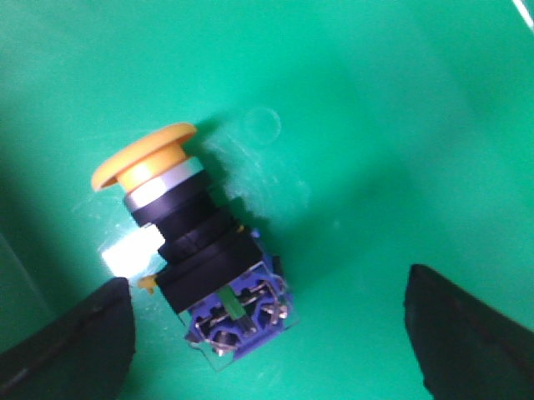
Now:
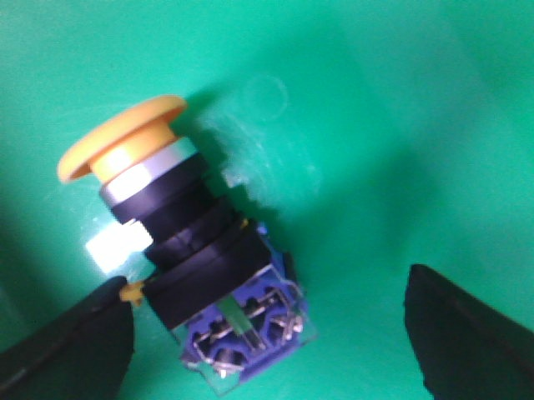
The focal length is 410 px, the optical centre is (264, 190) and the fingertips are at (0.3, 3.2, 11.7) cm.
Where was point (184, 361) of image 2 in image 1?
[188, 340]
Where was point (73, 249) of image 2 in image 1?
[97, 251]
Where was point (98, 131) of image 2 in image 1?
[125, 150]
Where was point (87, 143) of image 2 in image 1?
[116, 160]
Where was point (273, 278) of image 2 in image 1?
[264, 272]
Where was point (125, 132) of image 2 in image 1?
[148, 152]
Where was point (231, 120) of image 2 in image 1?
[233, 143]
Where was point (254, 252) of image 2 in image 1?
[248, 250]
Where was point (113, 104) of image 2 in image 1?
[135, 129]
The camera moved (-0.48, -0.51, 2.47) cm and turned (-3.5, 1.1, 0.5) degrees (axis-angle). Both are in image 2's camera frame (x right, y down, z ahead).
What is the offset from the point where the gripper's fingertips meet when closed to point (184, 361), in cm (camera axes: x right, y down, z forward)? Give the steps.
Same point in image 1: (188, 340)
Lens distortion: small
With the camera's turn undone = (188, 340) rotated by (3.5, -1.1, -0.5) degrees = (183, 313)
Shift in y = 313 − 361 = -48 px
Pixels from centre = 313 − 190 = 123 px
Depth = (focal length × move down − pixels from centre × move ahead) / shift = (410 × (-0.51) − 123 × 2.47) / (-48) = (-209.1 − 303.81) / (-48) = -512.91 / (-48) = 10.7 cm
Right of the camera = (x − centre x) × depth / focal length = (184 − 264) × 10.7 / 410 = -2.1 cm
Down from the camera = (y − centre y) × depth / focal length = (361 − 190) × 10.7 / 410 = 4.5 cm
From the fingertips = (right, down, depth) − fingertips = (-2.1, 4.5, 10.7) − (0.3, 3.2, 11.7) = (-2.4, 1.3, -1.0) cm
Between the fingers? maybe
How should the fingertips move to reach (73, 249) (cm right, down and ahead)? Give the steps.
Same point in image 1: (97, 251)
Lens distortion: small
With the camera's turn undone = (97, 251) rotated by (3.5, -1.1, -0.5) degrees = (89, 227)
Shift in y = 227 − 249 = -22 px
Pixels from centre = 227 − 190 = 37 px
Depth = (focal length × move down − pixels from centre × move ahead) / shift = (410 × (-0.51) − 37 × 2.47) / (-22) = (-209.1 − 91.39) / (-22) = -300.49 / (-22) = 13.7 cm
Right of the camera = (x − centre x) × depth / focal length = (73 − 264) × 13.7 / 410 = -6.4 cm
Down from the camera = (y − centre y) × depth / focal length = (249 − 190) × 13.7 / 410 = 2.0 cm
From the fingertips = (right, down, depth) − fingertips = (-6.4, 2.0, 13.7) − (0.3, 3.2, 11.7) = (-6.7, -1.2, 2.0) cm
Between the fingers? no
